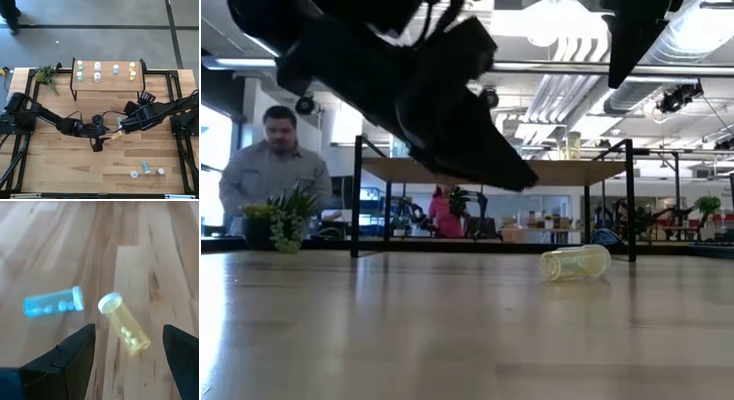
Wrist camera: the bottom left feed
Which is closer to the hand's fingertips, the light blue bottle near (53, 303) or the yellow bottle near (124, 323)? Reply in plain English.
The nearer one: the yellow bottle.
